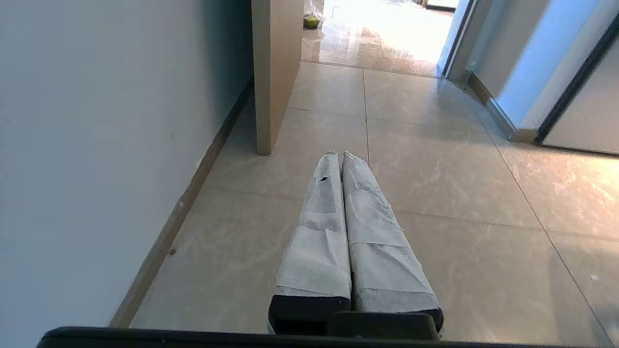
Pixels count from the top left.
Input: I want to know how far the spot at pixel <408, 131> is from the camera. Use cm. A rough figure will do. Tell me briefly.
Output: Maybe 149 cm.
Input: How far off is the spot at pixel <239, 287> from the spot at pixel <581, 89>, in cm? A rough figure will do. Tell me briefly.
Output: About 153 cm.
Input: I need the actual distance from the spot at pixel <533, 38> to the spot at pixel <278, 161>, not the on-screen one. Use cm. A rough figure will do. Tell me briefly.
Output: 130 cm
